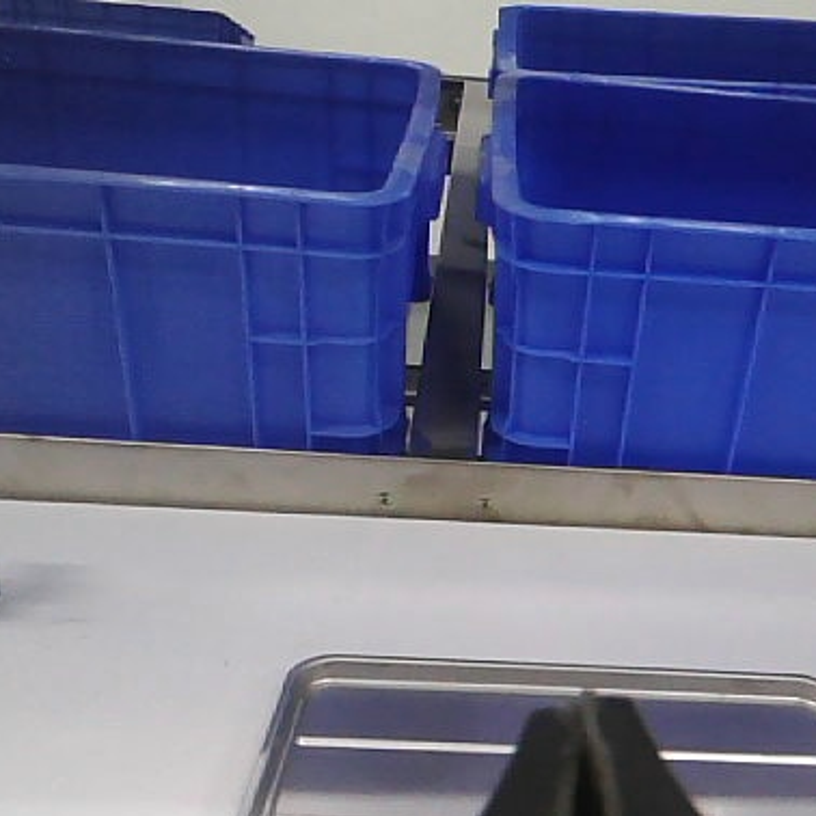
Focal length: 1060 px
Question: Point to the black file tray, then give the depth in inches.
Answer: Black file tray not found.

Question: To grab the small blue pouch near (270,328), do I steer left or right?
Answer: Not in view.

